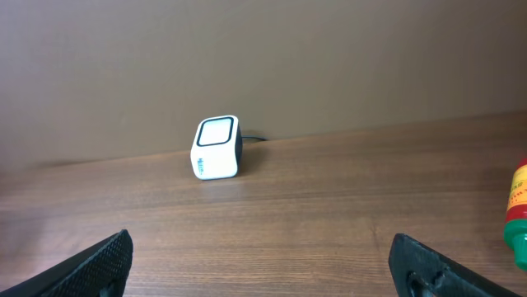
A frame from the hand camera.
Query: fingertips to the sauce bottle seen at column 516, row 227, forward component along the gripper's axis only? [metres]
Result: 0.136 metres.
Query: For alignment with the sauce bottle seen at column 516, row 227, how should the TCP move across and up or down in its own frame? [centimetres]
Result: Right 25.2 centimetres; down 11.0 centimetres.
